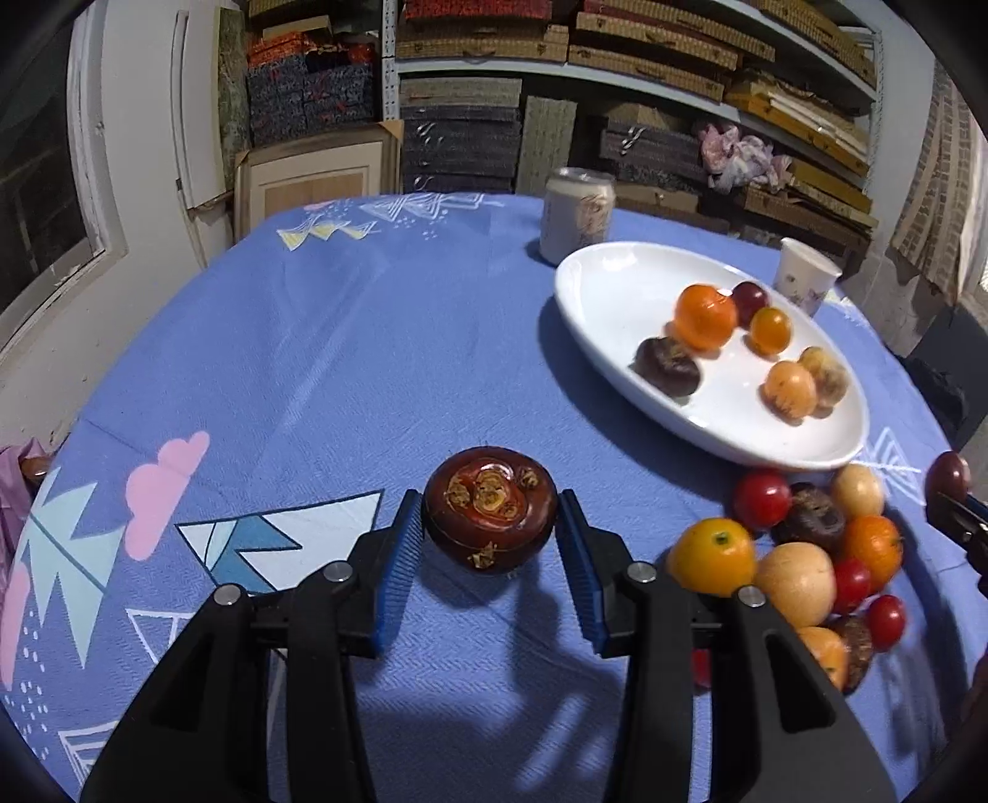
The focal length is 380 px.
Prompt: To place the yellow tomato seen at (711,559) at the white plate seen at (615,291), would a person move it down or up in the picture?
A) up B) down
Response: A

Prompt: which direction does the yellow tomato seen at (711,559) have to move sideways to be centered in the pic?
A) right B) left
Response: B

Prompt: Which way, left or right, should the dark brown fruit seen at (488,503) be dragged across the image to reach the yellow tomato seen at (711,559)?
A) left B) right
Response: B

